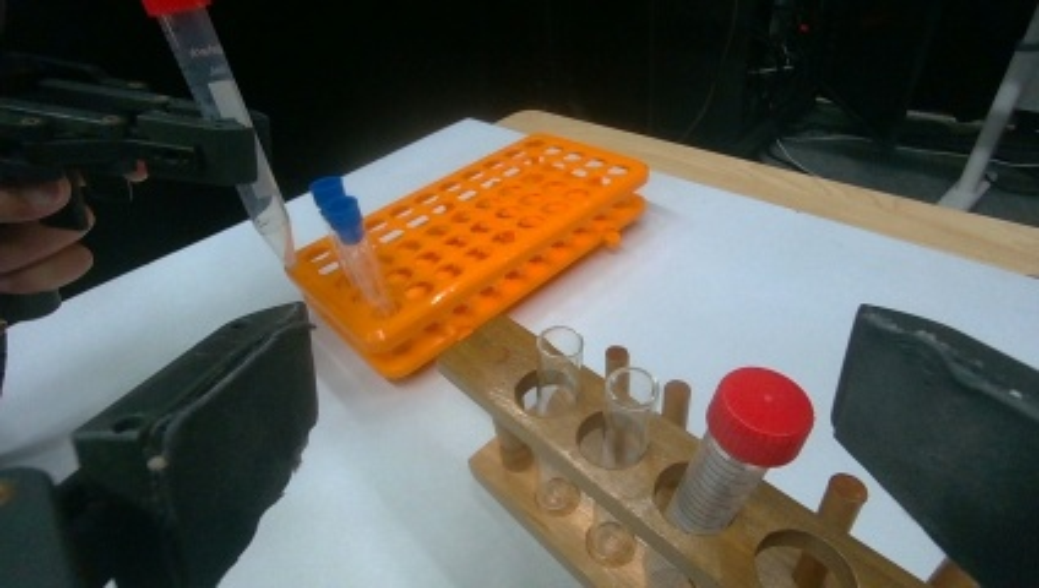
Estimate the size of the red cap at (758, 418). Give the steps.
Real span ≈ 2.2 cm
Endpoints: (738, 459), (780, 376)
Span in pixels = sqrt((780 - 738)^2 + (459 - 376)^2) = 93 px
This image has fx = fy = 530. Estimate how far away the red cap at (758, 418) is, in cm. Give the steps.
Distance from the camera = focal length * real span / span in pixels = 530 * 2.2 / 93 = 12.5 cm
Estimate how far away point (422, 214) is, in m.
0.380
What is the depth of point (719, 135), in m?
1.575
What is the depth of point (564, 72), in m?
1.642
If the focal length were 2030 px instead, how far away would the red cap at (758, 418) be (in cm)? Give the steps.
Distance from the camera = focal length * real span / span in pixels = 2030 * 2.2 / 93 = 48.0 cm
